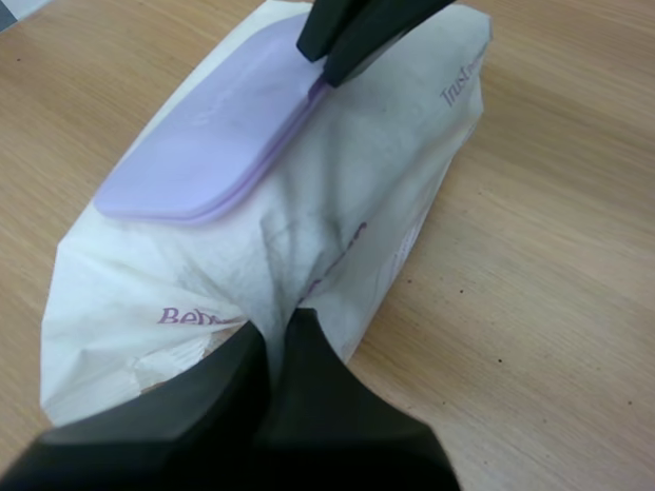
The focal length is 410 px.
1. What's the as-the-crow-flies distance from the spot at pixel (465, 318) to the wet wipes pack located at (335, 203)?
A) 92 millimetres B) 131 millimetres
A) 92 millimetres
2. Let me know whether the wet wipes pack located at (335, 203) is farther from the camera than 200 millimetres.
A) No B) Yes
A) No
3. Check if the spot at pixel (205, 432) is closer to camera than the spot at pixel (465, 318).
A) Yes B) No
A) Yes
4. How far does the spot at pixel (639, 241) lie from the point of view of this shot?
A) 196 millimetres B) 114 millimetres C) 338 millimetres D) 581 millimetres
A) 196 millimetres
